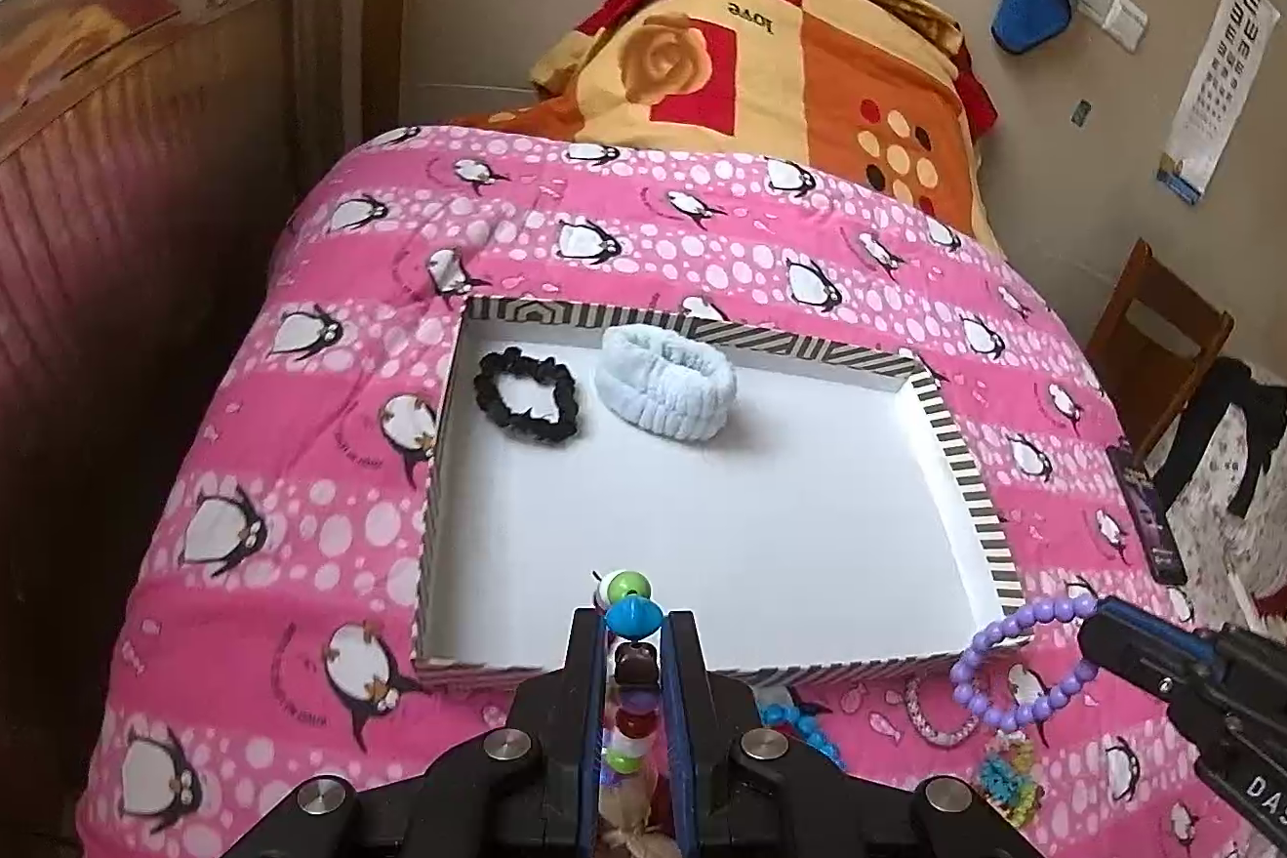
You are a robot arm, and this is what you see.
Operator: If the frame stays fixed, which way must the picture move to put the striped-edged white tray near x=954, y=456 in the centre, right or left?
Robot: left
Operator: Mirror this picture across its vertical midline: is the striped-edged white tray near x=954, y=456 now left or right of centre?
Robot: left
